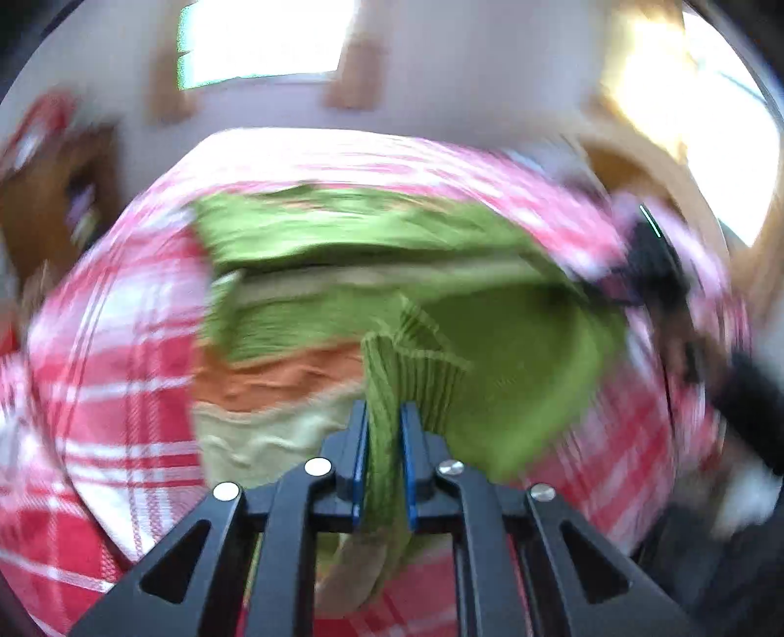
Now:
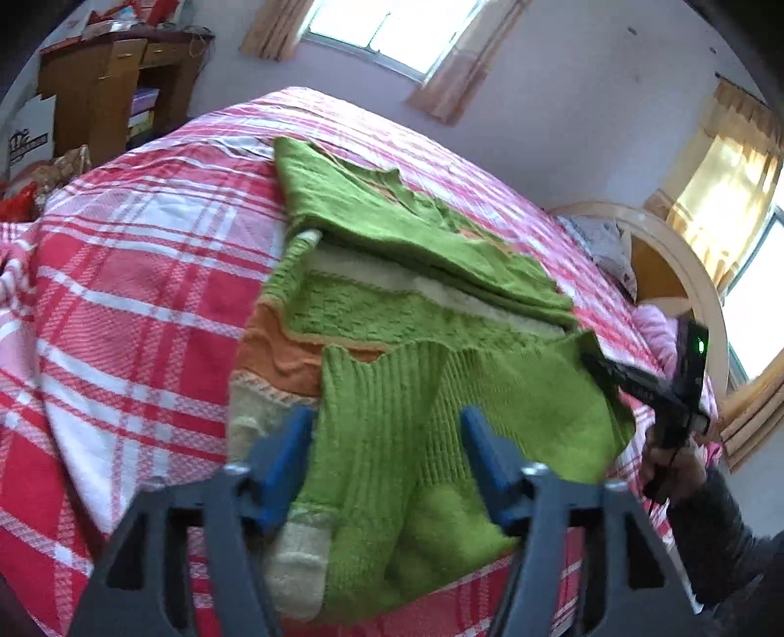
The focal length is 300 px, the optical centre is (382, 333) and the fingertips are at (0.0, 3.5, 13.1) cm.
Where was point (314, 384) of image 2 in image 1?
[260, 400]
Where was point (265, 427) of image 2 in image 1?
[229, 443]
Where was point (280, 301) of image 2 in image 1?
[212, 341]
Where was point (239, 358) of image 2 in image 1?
[193, 395]
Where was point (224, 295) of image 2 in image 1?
[177, 353]
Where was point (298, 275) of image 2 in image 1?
[226, 314]
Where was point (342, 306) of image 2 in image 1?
[273, 325]
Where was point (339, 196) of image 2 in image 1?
[252, 230]
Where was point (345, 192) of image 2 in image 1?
[259, 224]
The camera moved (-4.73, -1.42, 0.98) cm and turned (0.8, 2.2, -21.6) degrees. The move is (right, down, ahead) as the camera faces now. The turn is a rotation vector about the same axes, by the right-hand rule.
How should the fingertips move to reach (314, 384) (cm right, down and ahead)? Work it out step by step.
Match in image 1: (260, 400)
Lens distortion: too large to triangulate
Depth ~ 13.6 cm
Right of the camera = (x - centre x) * depth / focal length = (314 - 382) * 13.6 / 300 = -3.1 cm
Down from the camera = (y - centre y) * depth / focal length = (384 - 333) * 13.6 / 300 = 2.3 cm
Offset = (right, down, depth) - fingertips = (-3.1, 2.3, 13.6) - (0.0, 3.5, 13.1) = (-3.1, -1.2, 0.5) cm
Between the fingers? maybe
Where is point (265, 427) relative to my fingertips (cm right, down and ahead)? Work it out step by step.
Match in image 1: (229, 443)
Lens distortion: too large to triangulate
Depth ~ 11.1 cm
Right of the camera ~ -4.8 cm
Down from the camera ~ 3.8 cm
Offset = (right, down, depth) - fingertips = (-4.8, 3.8, 11.1) - (0.0, 3.5, 13.1) = (-4.8, 0.3, -2.0) cm
Between the fingers? maybe
